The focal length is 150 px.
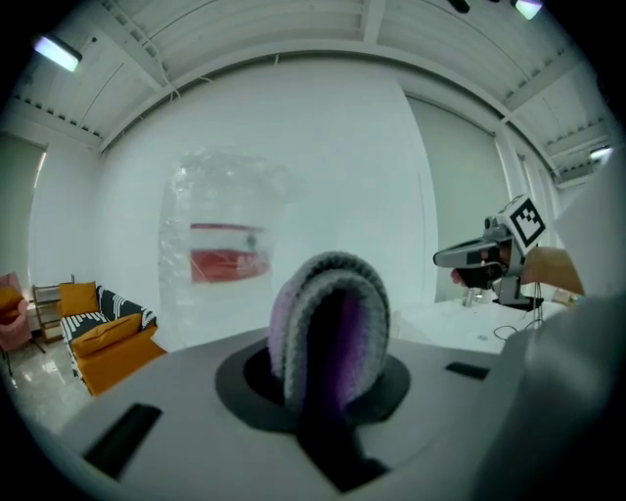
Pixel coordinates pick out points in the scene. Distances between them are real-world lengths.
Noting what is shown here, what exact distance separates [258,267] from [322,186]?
547 millimetres

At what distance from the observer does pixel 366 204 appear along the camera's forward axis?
0.68 metres

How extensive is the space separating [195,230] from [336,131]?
2.786 ft

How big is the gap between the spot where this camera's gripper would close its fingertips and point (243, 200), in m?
0.25

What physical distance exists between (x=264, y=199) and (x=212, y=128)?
3.320 feet

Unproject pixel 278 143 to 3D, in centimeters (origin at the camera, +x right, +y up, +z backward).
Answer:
(-18.6, 58.7, -69.5)

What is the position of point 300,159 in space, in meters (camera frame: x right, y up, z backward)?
(-0.059, 0.471, -0.690)

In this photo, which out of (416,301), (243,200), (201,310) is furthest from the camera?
(416,301)

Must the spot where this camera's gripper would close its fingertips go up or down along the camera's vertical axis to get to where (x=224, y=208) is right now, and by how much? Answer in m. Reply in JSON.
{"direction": "up", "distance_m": 0.125}

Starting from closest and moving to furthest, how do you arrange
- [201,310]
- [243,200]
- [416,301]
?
1. [201,310]
2. [243,200]
3. [416,301]

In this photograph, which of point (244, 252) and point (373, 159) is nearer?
point (244, 252)

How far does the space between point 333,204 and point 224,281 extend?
0.59 m

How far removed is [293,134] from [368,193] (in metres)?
0.52

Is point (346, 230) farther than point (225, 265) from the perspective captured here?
Yes

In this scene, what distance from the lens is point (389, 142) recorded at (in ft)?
2.18

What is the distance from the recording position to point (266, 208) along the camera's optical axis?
0.32m

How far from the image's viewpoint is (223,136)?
2.341 ft

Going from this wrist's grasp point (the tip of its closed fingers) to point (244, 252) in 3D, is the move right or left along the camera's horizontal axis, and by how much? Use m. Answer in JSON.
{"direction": "left", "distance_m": 0.135}

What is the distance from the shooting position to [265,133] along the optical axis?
70.0 centimetres

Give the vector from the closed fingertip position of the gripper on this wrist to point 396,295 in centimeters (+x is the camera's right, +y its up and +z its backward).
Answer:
(41.9, -17.5, -56.0)

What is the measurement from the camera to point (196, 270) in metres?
0.20

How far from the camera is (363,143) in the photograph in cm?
67.3

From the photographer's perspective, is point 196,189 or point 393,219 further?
point 393,219

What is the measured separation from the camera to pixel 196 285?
0.20m

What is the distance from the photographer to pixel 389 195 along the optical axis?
0.67 meters

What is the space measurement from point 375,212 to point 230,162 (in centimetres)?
63.7

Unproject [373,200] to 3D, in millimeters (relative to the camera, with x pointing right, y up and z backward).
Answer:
(299, 246, -673)
